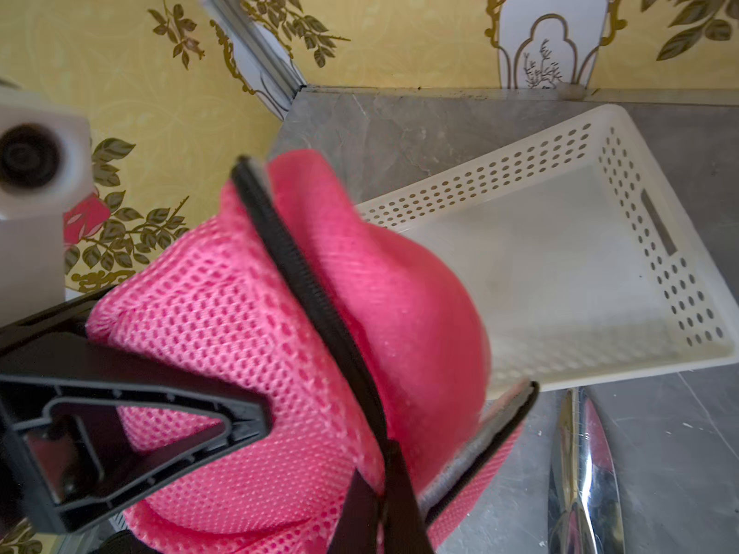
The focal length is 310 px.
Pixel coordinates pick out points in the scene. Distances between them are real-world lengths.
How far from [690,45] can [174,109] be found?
75.0 cm

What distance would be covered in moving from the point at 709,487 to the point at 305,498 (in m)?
0.374

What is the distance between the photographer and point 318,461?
0.390ft

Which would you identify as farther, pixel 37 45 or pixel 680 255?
pixel 37 45

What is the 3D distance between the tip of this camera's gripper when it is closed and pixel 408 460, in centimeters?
1.2

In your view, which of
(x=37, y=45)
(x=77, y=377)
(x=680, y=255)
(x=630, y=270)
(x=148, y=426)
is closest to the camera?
(x=77, y=377)

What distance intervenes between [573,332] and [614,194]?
15.8cm

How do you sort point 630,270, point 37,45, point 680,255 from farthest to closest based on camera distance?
1. point 37,45
2. point 630,270
3. point 680,255

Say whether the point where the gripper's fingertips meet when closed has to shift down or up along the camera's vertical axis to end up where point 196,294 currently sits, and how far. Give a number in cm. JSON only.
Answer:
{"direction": "up", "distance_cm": 4.6}

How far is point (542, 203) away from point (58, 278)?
453mm

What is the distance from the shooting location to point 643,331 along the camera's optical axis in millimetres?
320

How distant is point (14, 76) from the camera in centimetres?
40.9

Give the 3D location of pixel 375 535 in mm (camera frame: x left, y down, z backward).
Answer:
(-1, 49, -62)

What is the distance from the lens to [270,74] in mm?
674

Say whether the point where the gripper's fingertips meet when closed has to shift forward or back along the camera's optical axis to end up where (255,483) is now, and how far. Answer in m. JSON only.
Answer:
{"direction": "forward", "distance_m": 0.028}

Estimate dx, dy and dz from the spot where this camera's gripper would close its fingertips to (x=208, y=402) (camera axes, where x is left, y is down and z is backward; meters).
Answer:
(0.059, -0.010, -0.017)

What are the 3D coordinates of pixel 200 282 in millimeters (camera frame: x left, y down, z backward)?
(53, 2, -98)

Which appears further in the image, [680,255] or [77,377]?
[680,255]

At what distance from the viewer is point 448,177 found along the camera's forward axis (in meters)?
0.390

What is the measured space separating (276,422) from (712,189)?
49.3 centimetres

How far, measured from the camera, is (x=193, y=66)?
57.6 cm

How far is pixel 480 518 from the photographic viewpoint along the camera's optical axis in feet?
1.087

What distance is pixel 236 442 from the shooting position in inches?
4.52

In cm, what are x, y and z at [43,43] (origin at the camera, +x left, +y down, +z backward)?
(43.1, -28.8, -42.2)

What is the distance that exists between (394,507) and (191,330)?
8.2 cm

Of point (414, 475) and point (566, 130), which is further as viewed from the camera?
point (566, 130)

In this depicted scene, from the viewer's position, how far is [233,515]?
12.8cm
